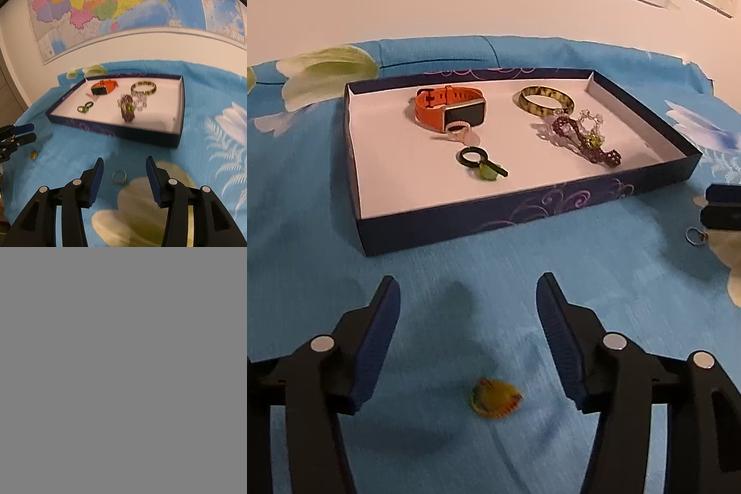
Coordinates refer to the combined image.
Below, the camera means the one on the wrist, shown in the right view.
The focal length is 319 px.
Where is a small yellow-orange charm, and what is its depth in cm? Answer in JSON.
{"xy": [495, 397], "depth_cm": 11.7}
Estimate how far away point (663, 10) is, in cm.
41.5
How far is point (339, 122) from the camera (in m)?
0.271
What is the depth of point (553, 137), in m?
0.277
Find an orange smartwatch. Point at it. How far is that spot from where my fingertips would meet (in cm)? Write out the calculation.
Where the fingertips would meet: pixel (466, 283), depth: about 13.1 cm
Orange smartwatch: pixel (448, 109), depth: about 25.3 cm
Forward = object depth - fingertip depth = 25.3 - 13.1 = 12.2 cm
Right of the fingertips: about -1.4 cm
Down from the fingertips: about -11.0 cm
Distance = sqrt(forward^2 + right^2 + down^2) = sqrt(12.2^2 + (-1.4)^2 + (-11.0)^2) = 16.5 cm
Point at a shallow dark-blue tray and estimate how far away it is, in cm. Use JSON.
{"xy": [516, 216], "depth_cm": 19.3}
